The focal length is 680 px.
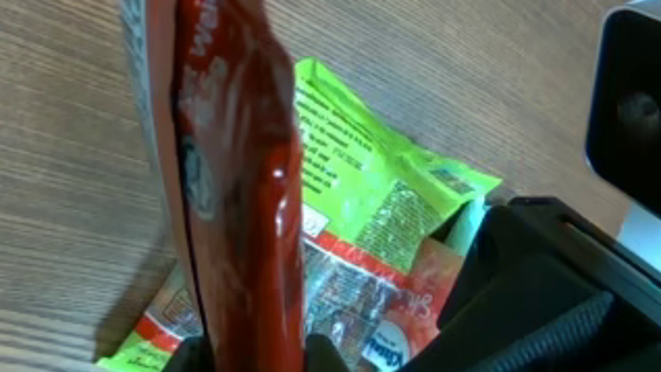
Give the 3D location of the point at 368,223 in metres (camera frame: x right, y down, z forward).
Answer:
(0.017, 0.017, 0.331)

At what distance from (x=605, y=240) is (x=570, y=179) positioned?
325mm

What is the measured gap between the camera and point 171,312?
0.960 feet

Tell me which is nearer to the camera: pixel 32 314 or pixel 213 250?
pixel 213 250

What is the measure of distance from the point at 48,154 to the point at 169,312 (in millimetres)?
87

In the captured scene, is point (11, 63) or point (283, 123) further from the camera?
point (11, 63)

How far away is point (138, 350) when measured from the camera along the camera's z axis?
0.957 ft

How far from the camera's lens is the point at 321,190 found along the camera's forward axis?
31.2cm

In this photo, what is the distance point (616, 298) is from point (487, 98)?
26.5 centimetres

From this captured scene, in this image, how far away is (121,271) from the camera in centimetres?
28.9

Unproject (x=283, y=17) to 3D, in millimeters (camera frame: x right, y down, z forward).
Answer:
(-22, -76, 300)

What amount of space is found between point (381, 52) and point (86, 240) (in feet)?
0.56

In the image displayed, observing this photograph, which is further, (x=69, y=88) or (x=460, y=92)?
(x=460, y=92)

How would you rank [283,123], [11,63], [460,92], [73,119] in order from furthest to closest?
[460,92] → [73,119] → [11,63] → [283,123]

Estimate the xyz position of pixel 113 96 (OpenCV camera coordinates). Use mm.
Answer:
(-87, -36, 261)

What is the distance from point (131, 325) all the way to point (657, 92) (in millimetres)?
239

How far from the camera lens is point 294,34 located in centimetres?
30.6

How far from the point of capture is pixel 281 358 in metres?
0.07

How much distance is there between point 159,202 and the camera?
0.950ft

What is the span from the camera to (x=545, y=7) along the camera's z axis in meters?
0.41

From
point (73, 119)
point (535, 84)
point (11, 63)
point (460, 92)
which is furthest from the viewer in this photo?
point (535, 84)

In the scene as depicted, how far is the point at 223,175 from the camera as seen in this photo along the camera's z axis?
7.3 cm
